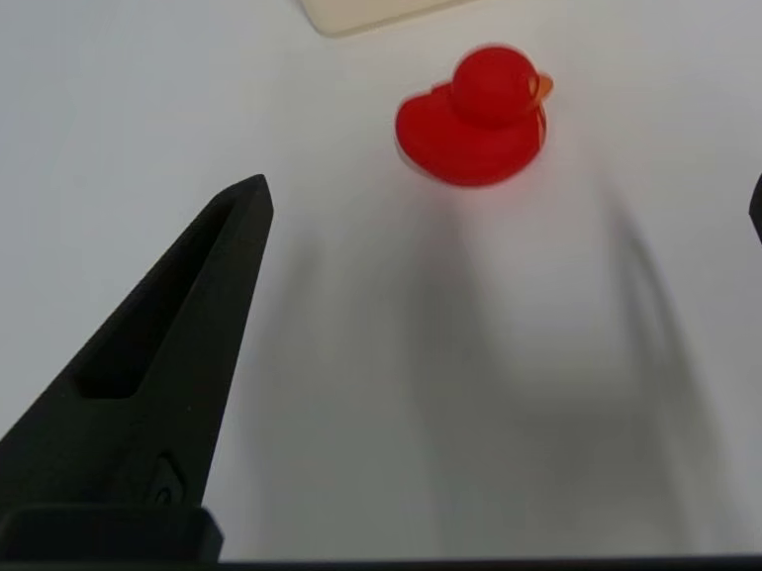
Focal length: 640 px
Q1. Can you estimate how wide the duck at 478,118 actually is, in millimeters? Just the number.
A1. 53

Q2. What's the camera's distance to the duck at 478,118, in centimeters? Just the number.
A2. 21.0

